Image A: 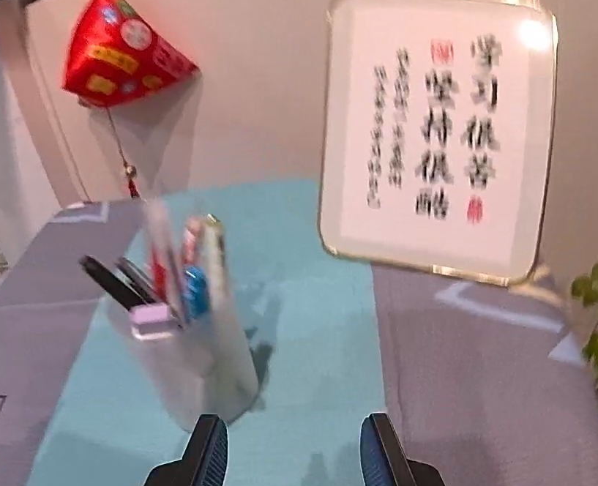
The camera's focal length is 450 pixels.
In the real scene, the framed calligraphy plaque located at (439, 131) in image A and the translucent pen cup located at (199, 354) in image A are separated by 25.5 centimeters, point to point.
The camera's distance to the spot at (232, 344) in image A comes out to 25.5 centimeters.
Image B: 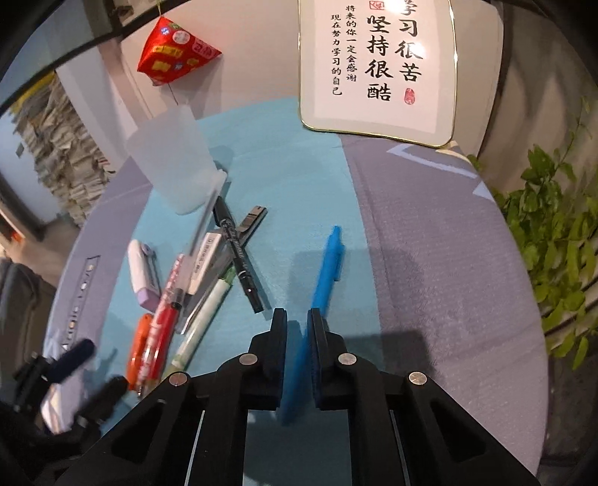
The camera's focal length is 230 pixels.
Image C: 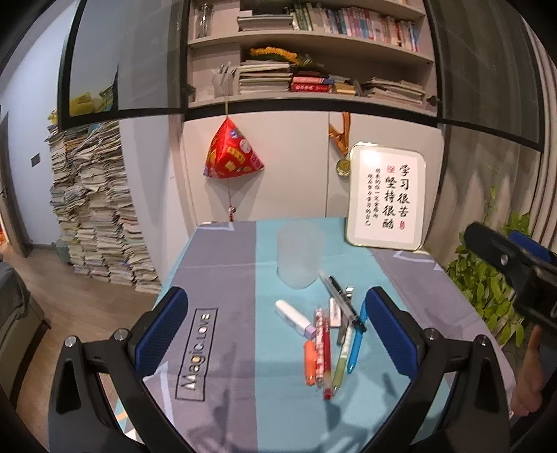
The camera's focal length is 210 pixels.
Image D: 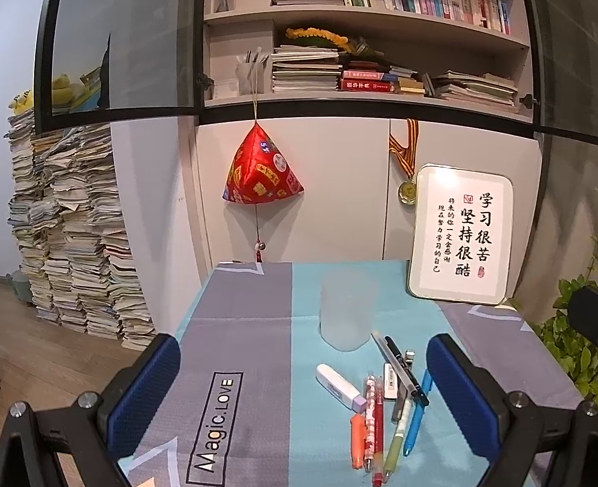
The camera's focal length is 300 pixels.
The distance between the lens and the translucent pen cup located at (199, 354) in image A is 23.8 centimeters.
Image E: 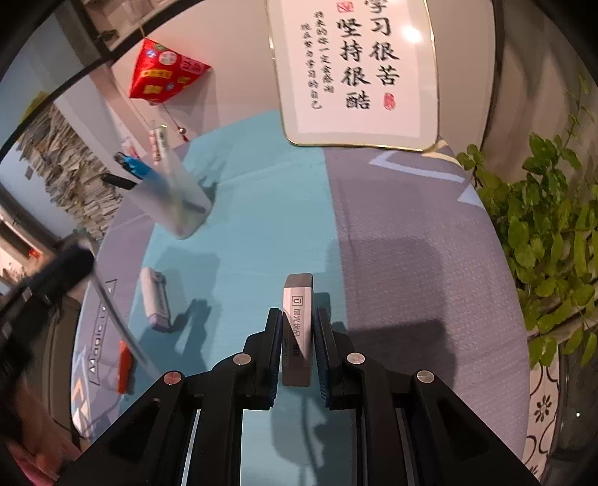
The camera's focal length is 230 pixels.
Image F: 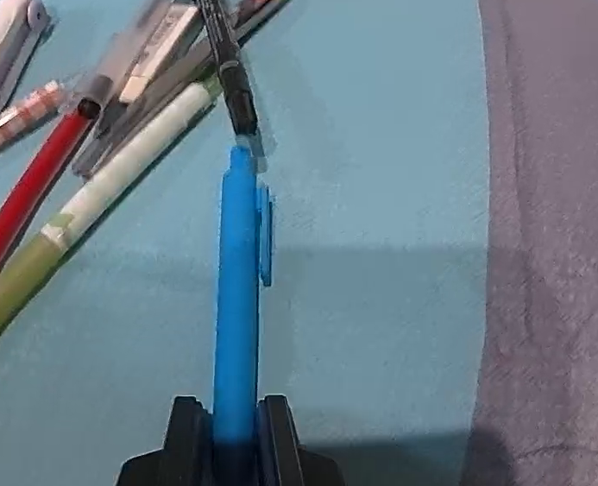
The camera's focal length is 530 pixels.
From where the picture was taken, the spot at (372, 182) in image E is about 21.7 centimeters away.
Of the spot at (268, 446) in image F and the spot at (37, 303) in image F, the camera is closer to the spot at (268, 446) in image F.
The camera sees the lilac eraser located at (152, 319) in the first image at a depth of 22.6 centimeters.
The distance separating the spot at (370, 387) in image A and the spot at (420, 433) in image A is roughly 4.8 centimeters.
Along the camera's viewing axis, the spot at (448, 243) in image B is 15.6 centimeters out.
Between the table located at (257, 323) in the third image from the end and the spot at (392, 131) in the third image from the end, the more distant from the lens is the spot at (392, 131) in the third image from the end.
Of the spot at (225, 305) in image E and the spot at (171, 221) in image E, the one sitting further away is the spot at (171, 221) in image E.
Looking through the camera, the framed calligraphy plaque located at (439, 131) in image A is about 35.0 centimeters away.
